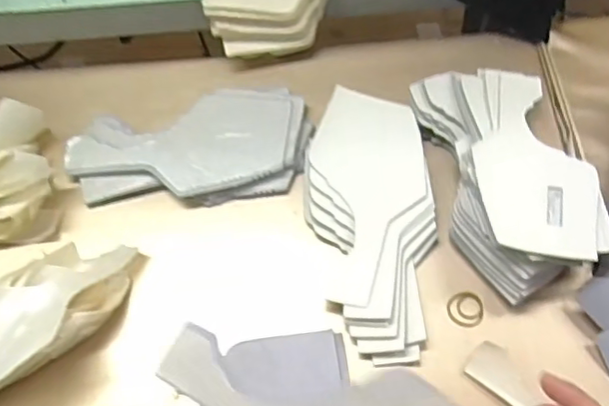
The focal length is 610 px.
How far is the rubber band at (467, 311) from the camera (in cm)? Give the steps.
Endpoints: (446, 309), (484, 309)
True size ≈ 2.9 cm
Apparent size = 484 - 446 = 38 px
Distance from the camera = focal length × true size / apparent size = 610 × 2.9 / 38 = 46.6 cm
